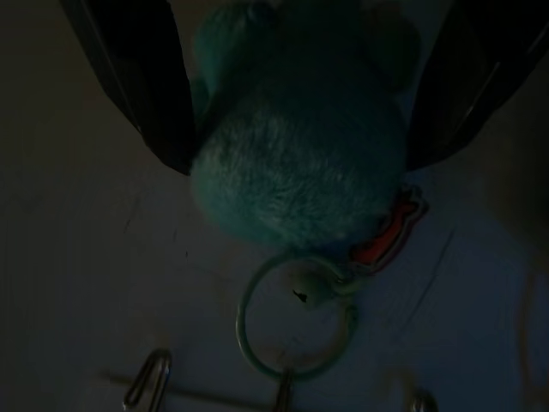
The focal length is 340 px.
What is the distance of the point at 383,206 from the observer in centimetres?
8.7

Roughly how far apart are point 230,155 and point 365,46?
51mm

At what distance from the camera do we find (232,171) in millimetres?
83

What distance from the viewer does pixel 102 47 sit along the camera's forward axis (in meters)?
0.064

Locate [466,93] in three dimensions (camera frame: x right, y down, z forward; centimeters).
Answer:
(4.0, -2.5, 7.3)

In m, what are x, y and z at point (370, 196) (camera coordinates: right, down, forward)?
(0.022, -0.004, 0.081)

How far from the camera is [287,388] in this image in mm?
109

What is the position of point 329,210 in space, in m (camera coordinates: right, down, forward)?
(0.013, 0.000, 0.082)

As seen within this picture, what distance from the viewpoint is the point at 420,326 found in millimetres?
119

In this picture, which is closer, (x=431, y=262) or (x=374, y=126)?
(x=374, y=126)

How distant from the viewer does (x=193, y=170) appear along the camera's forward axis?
91mm

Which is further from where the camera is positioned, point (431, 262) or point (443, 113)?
point (431, 262)

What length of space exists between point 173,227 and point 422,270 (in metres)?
0.090

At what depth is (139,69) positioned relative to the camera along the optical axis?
0.068 meters

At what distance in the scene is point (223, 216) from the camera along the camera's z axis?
9.0cm

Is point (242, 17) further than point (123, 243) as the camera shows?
No

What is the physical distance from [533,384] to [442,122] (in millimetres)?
107

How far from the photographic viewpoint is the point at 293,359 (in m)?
0.114

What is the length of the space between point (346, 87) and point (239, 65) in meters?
0.026

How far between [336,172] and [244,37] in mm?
43
